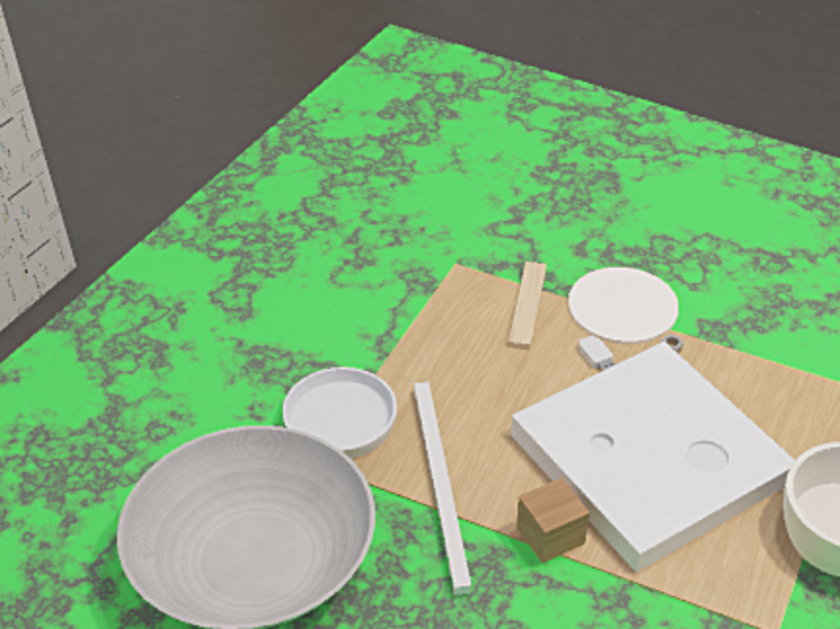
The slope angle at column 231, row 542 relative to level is 0°.
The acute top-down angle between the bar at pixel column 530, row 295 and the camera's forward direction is 12°.
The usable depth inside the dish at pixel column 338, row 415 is 0.012 meters.
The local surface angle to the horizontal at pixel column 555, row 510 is 0°.
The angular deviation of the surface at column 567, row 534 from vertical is 1°.
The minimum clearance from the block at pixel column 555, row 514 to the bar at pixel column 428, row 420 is 0.042 meters.
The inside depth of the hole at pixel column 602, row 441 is 0.006 meters.
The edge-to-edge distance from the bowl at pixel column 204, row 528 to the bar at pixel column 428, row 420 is 0.057 meters.
